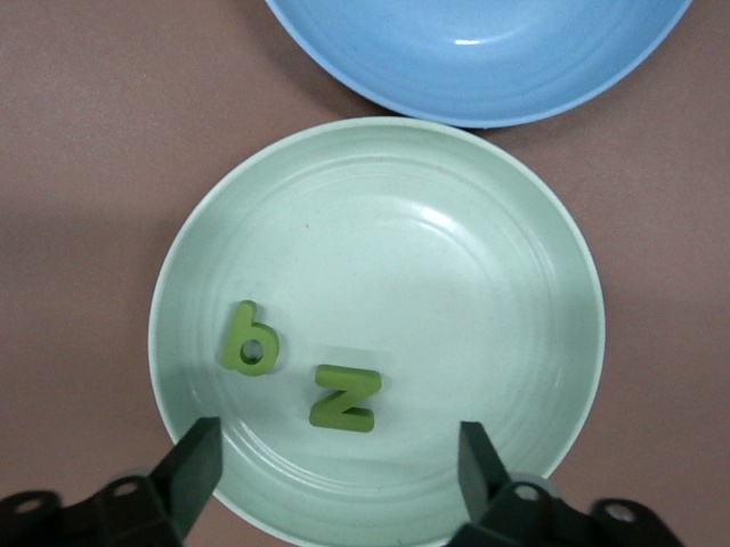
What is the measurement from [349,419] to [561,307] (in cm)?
11.3

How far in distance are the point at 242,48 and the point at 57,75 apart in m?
0.08

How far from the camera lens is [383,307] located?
21.0 centimetres

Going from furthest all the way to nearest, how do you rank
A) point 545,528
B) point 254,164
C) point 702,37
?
point 702,37 → point 254,164 → point 545,528

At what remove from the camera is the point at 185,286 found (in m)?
0.19

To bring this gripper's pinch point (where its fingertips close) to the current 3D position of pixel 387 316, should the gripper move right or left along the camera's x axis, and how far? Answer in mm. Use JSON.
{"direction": "right", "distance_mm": 19}

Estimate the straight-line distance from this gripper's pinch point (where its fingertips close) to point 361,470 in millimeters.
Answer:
67

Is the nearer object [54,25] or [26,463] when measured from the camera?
[54,25]

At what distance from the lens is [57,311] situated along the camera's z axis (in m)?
0.20

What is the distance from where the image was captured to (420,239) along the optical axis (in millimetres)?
205

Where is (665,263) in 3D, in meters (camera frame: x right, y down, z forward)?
(0.149, -0.007, 0.220)

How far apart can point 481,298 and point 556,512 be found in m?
0.12

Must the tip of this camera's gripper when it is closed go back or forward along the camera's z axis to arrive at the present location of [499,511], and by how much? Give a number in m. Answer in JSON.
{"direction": "back", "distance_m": 0.065}

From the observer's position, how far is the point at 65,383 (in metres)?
0.21

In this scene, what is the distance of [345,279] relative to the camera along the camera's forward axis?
0.679 ft

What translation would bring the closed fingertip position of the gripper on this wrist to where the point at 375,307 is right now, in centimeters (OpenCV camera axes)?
(1.4, -4.9, 4.6)

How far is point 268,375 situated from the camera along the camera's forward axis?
21.2cm

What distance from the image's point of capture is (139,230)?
20.0cm

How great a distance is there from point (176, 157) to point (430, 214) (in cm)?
11.7

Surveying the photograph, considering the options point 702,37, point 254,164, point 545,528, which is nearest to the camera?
point 545,528

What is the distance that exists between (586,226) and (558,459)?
11.1 cm

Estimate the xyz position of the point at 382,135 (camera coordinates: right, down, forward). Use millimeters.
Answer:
(6, -58, 179)

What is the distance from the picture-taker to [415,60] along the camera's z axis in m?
0.19

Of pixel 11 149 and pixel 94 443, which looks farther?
pixel 94 443

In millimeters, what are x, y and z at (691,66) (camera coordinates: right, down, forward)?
(150, -99, 204)

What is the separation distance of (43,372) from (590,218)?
272 millimetres

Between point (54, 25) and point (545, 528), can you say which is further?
point (54, 25)
